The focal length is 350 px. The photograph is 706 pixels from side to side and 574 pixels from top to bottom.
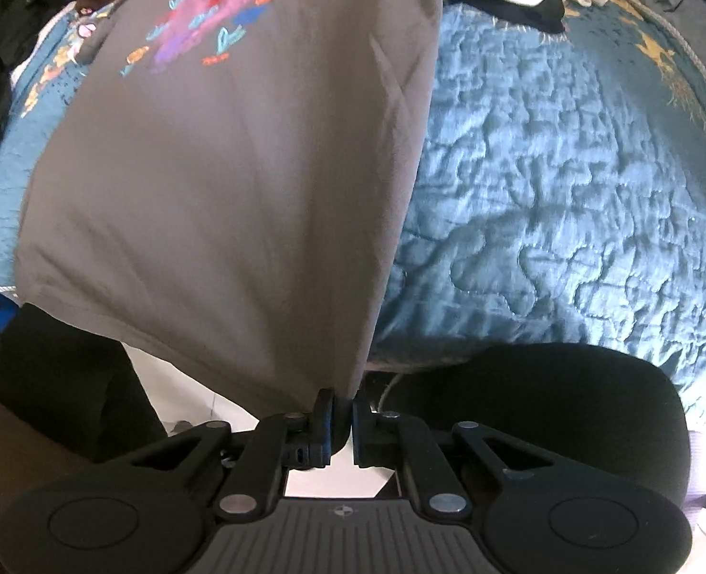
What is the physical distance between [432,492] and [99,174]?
0.895ft

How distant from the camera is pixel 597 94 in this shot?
0.623 ft

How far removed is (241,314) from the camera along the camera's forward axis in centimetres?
17.0

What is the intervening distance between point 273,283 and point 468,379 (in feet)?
0.355

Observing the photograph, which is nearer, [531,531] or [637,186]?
[531,531]

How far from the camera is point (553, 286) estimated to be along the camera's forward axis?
16.0 cm

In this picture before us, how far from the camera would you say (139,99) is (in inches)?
8.17

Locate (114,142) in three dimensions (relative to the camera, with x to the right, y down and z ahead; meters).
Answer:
(-0.175, -0.111, 0.202)

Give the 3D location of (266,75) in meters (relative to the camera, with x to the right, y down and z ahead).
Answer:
(-0.055, -0.138, 0.194)

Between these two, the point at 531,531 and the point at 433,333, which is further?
the point at 433,333

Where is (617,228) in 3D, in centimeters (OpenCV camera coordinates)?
(15.3, -3.7, 16.1)

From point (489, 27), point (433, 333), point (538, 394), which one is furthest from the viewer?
point (489, 27)

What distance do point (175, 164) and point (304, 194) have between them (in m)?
0.089

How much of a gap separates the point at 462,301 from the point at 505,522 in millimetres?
130

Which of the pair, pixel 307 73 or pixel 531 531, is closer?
pixel 531 531

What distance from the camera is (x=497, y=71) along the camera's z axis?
20.1 centimetres

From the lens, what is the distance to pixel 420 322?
0.564ft

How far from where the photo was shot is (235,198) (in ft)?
0.594

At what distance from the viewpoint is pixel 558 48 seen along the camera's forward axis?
206mm

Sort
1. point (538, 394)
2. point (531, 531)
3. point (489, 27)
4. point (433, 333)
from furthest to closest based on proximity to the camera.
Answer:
point (489, 27) > point (433, 333) > point (538, 394) > point (531, 531)

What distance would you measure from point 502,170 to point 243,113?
0.155 m

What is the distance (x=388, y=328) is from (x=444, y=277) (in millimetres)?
38

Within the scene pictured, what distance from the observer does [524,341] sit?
162 mm
